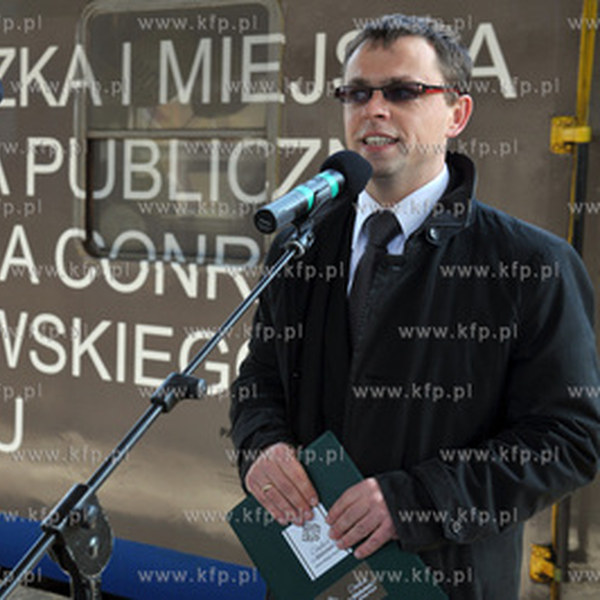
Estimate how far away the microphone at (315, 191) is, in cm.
171.0
